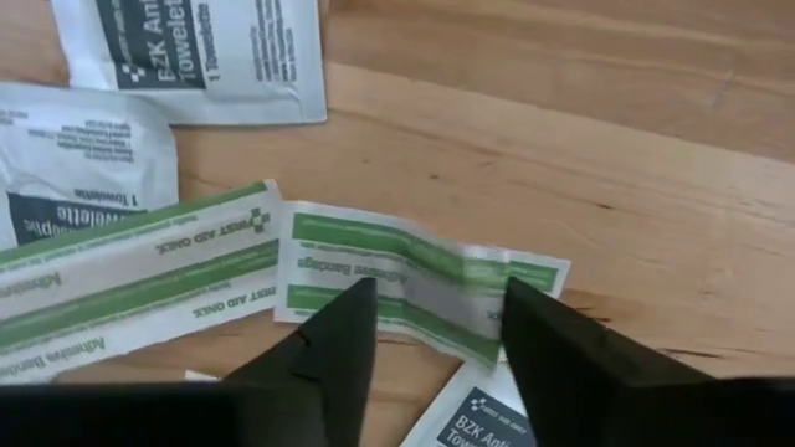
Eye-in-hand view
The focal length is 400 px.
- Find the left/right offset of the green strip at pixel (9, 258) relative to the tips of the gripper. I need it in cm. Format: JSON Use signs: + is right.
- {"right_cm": -9.9}
